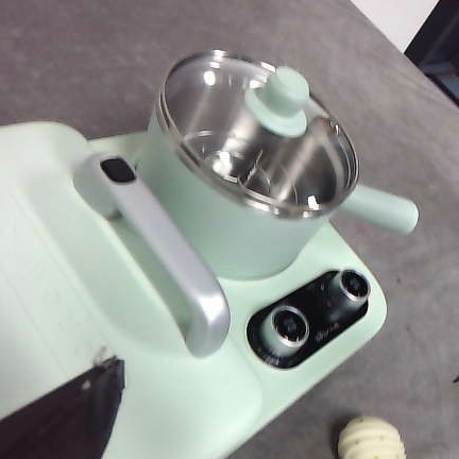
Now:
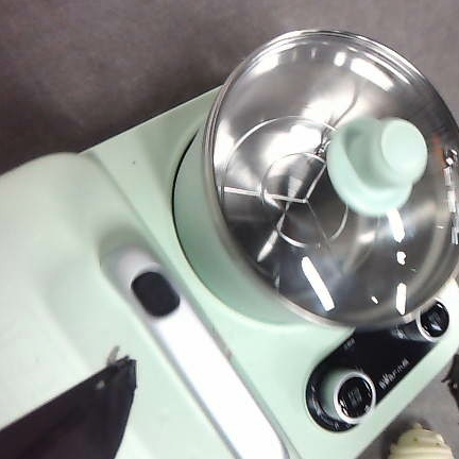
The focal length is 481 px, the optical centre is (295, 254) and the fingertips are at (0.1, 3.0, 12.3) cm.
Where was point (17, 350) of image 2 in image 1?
[0, 220]
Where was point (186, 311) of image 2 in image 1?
[141, 185]
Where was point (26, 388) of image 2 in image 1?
[3, 245]
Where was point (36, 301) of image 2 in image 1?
[19, 194]
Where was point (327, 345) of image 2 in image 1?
[264, 299]
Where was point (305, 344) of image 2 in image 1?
[246, 295]
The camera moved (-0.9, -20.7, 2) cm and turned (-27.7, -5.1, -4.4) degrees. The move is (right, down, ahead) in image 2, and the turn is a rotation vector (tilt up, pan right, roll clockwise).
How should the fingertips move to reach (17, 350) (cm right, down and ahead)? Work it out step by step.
Match in image 1: (0, 220)
Lens distortion: small
Corrected for the turn = (0, 220) rotated by (27.7, 5.1, 4.4) degrees = (24, -60)
Parallax in y = -60 - 350 = -410 px
Pixels from centre = -60 - 254 = -314 px
Depth = (focal length * move down - pixels from centre * move ahead) / parallax = (481 * (-20.7) - (-314) * 2) / (-410) = (-9956.7 - (-628)) / (-410) = -9328.7 / (-410) = 22.8 cm
Right of the camera = (x - centre x) * depth / focal length = (17 - 295) * 22.8 / 481 = -13.2 cm
Down from the camera = (y - centre y) * depth / focal length = (350 - 254) * 22.8 / 481 = 4.6 cm
Offset = (right, down, depth) - fingertips = (-13.2, 4.6, 22.8) - (0.1, 3.0, 12.3) = (-13.3, 1.6, 10.5) cm
Would the fingertips close on that exact spot? no
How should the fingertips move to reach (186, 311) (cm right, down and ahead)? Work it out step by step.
Match in image 1: (141, 185)
Lens distortion: small
Corrected for the turn = (141, 185) rotated by (27.7, 5.1, 4.4) degrees = (176, -101)
Parallax in y = -101 - 311 = -412 px
Pixels from centre = -101 - 254 = -355 px
Depth = (focal length * move down - pixels from centre * move ahead) / parallax = (481 * (-20.7) - (-355) * 2) / (-412) = (-9956.7 - (-710)) / (-412) = -9246.7 / (-412) = 22.4 cm
Right of the camera = (x - centre x) * depth / focal length = (186 - 295) * 22.4 / 481 = -5.1 cm
Down from the camera = (y - centre y) * depth / focal length = (311 - 254) * 22.4 / 481 = 2.7 cm
Offset = (right, down, depth) - fingertips = (-5.1, 2.7, 22.4) - (0.1, 3.0, 12.3) = (-5.2, -0.3, 10.1) cm
Would the fingertips close on that exact spot? no
